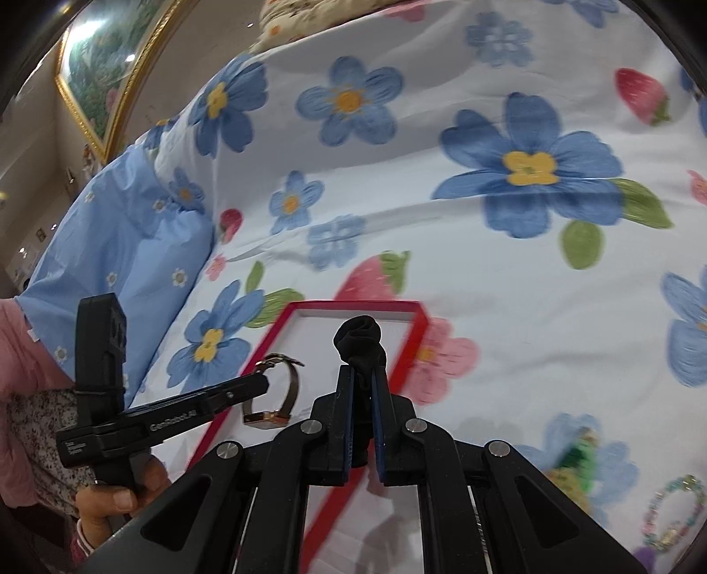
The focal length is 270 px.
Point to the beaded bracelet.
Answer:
[676, 512]

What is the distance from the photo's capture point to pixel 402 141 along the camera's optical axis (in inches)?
14.71

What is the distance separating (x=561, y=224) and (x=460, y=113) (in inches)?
9.08

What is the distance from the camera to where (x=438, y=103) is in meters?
0.320

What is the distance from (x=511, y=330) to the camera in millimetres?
200

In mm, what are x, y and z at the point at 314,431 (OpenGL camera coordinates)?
(-14, -39, -76)

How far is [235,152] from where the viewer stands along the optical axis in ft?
1.574

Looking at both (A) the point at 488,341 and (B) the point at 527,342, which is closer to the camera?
(B) the point at 527,342

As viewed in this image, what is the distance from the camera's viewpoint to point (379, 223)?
1.217 feet

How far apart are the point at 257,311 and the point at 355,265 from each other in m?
0.182

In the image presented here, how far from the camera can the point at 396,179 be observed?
399 millimetres

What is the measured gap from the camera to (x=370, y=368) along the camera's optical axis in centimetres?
11.9

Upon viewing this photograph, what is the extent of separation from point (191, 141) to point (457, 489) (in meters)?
0.755

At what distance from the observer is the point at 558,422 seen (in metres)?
0.137

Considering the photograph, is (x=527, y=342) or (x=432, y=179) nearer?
(x=527, y=342)

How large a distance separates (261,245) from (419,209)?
325mm

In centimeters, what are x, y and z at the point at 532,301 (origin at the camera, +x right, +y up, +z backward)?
(15.0, 0.1, -20.2)

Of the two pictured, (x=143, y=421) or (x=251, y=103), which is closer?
(x=143, y=421)
